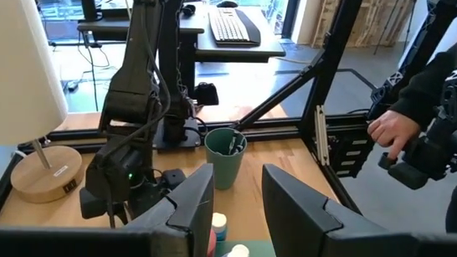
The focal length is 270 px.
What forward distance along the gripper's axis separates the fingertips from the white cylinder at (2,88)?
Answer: 29.2 cm
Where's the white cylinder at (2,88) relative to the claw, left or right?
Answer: left
